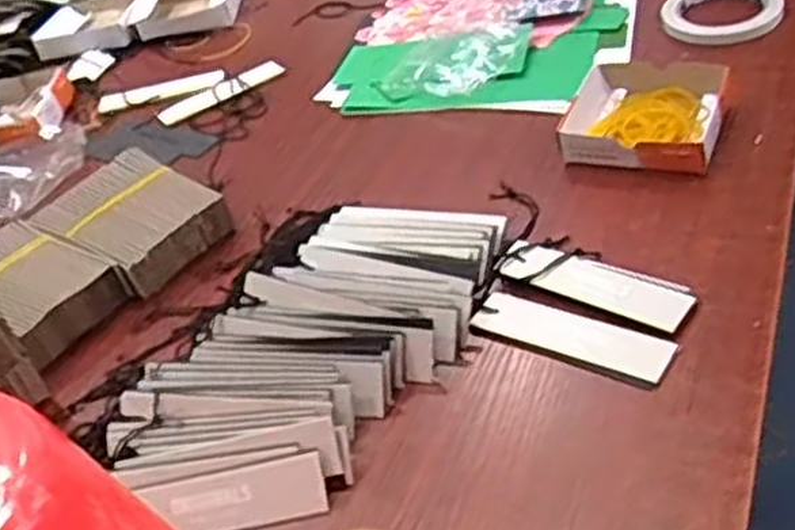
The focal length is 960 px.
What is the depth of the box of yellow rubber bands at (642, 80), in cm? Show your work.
Edges: (558, 125), (722, 125)
Physical size ≈ 12.7 cm
Apparent size = 722 - 558 = 164 px
Distance = focal length × physical size / apparent size = 960 × 12.7 / 164 = 74.3 cm
